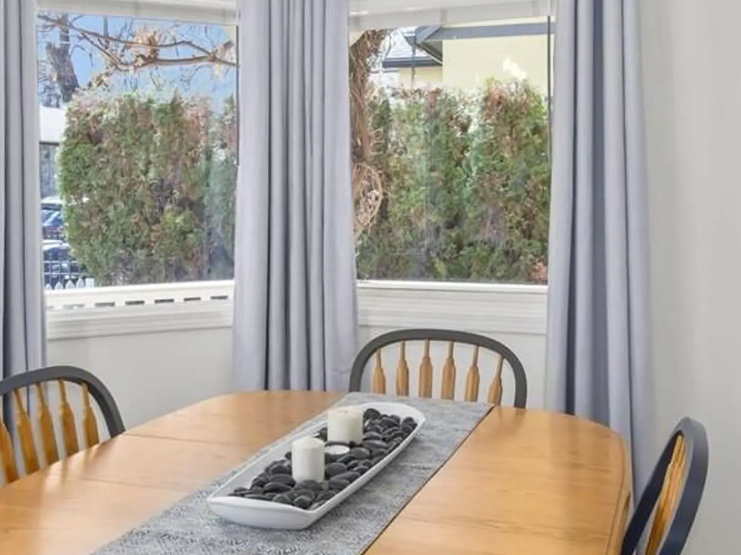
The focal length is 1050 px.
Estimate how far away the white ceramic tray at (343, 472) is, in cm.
175.2
